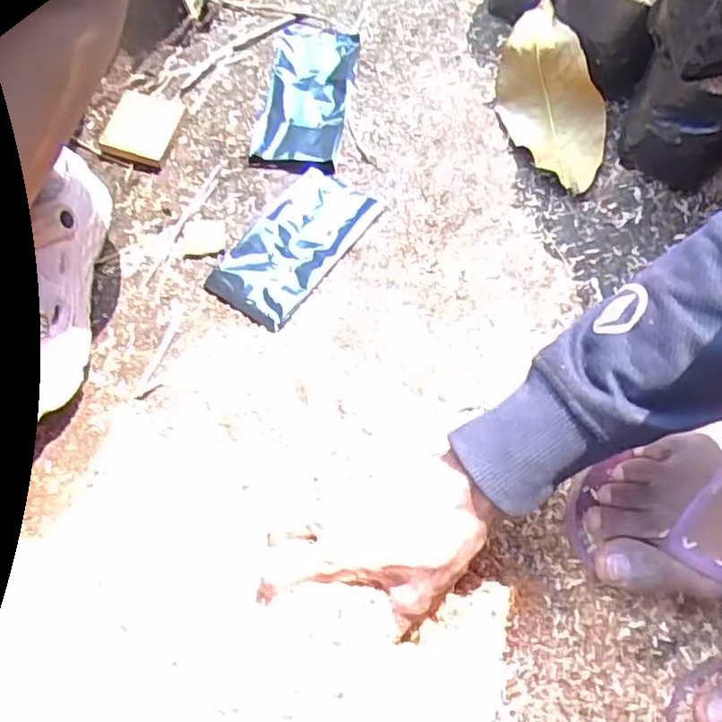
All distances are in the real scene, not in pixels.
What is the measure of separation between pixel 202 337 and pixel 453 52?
367 millimetres

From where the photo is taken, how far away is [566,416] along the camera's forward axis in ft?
1.120

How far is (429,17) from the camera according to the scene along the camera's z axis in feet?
2.106

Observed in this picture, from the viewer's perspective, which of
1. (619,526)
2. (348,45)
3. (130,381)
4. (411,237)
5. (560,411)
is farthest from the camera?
(348,45)

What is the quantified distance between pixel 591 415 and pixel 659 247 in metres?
0.271

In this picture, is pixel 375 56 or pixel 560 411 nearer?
pixel 560 411

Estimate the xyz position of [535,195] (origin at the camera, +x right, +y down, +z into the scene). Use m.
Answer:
(0.152, -0.144, 0.564)

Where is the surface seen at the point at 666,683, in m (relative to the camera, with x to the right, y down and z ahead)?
(0.202, 0.213, 0.428)

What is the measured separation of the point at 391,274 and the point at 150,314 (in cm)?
19.6

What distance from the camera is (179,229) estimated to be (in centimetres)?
54.5

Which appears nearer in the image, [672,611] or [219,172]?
[672,611]

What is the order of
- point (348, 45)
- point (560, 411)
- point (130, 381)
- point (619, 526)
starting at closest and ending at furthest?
point (560, 411) < point (619, 526) < point (130, 381) < point (348, 45)

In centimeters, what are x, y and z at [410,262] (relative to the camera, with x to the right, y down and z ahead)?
(4.2, -8.3, 54.1)

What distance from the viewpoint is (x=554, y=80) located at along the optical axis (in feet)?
1.862

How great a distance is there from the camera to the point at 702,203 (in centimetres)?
56.2

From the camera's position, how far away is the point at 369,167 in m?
0.573

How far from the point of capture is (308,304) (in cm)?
51.7

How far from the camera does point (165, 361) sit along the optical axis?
0.497 metres

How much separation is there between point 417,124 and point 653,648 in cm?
46.2

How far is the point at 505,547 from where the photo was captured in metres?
0.450

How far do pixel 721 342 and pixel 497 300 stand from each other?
8.82 inches

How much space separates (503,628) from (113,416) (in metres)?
0.309
